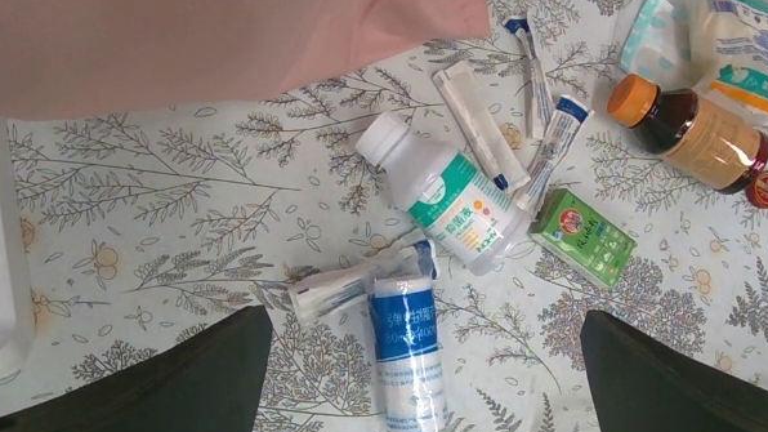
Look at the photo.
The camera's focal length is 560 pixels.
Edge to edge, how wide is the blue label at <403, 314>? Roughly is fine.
around 3 cm

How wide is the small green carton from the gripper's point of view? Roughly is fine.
around 4 cm

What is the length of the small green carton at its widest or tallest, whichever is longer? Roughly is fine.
around 6 cm

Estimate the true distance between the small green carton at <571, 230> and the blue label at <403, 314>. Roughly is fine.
around 12 cm

